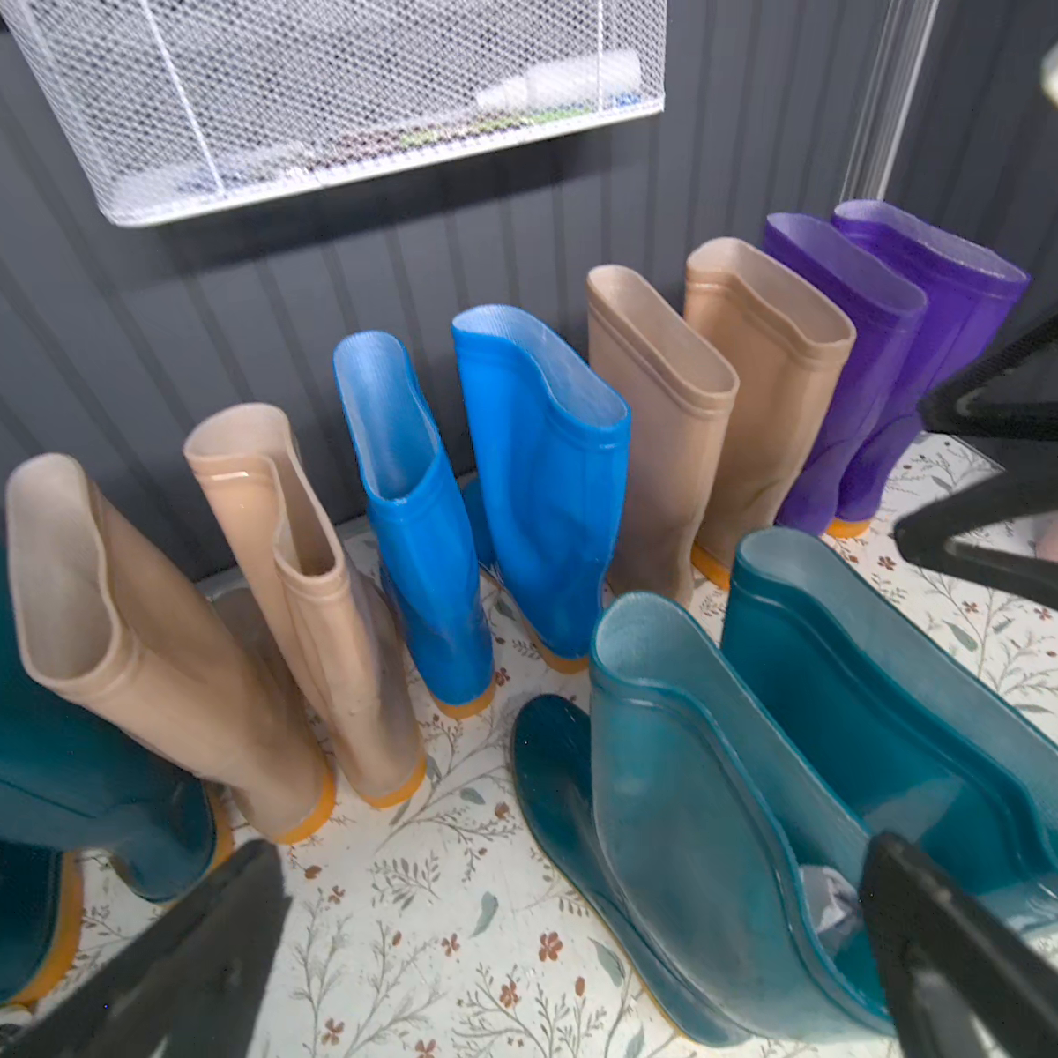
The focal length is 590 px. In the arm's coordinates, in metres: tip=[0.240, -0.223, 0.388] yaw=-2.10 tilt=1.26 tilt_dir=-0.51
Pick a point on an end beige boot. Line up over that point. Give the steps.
End beige boot: pixel (665, 368)
Spot straight below the gripper: (587, 994)
Offset right in the picture ≈ 0.057 m
Offset up in the picture ≈ 0.297 m
Picture right, in the arm's axes = (cos(yaw), sin(yaw)) = (cos(-2.10), sin(-2.10)) = (-0.505, -0.863)
Picture up, in the arm's axes = (-sin(yaw), cos(yaw)) = (0.863, -0.505)
Move = offset right × picture right + offset up × picture up = 0.057 × (-0.505, -0.863) + 0.297 × (0.863, -0.505) = (0.228, -0.199) m
Target = tip + move = (0.240, -0.223) + (0.228, -0.199) = (0.468, -0.422) m
Length of the move = √(0.228² + (-0.199)²) = 0.303 m
Lined up before the move (within 0.02 m)? 0.303 ≥ 0.02, so no
